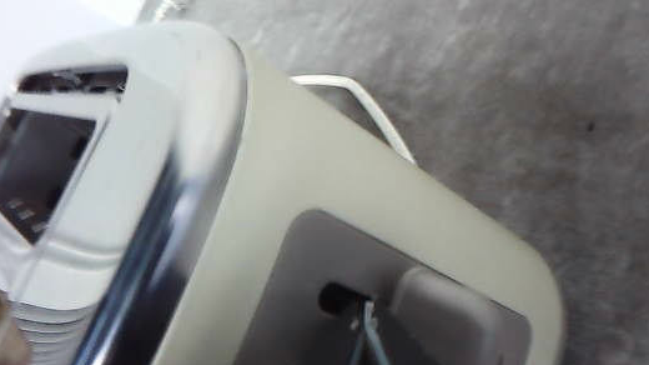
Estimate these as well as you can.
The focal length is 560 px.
how far sideways is the lever at (330, 299) from the tool tip
Roughly is fine. Tell me briefly.
It's 9 mm to the left.
Approach-axis distance from fingertips to the lever at (330, 299), please. Roughly is fine. Tell me briefly.
Estimated 10 mm.
